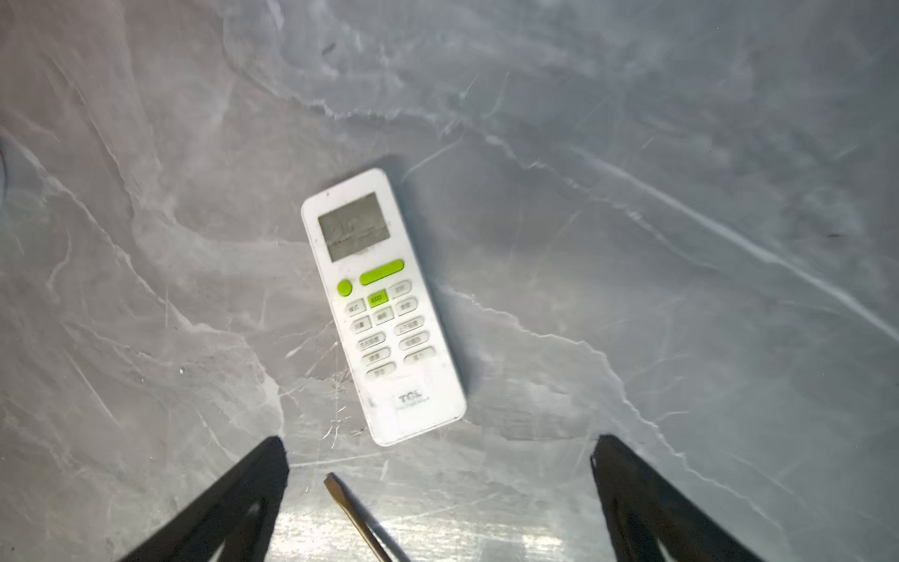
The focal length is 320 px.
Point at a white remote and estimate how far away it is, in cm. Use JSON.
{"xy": [376, 289], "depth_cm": 18.0}
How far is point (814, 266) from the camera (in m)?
0.167
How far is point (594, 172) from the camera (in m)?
0.183
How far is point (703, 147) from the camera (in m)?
0.177
